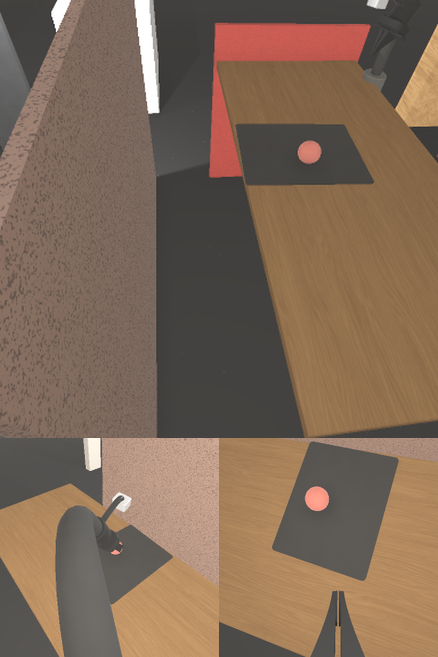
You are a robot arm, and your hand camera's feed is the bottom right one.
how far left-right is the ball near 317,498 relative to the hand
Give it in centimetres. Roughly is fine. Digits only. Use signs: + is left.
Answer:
6
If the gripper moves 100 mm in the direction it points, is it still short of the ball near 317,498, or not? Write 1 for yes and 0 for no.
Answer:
1
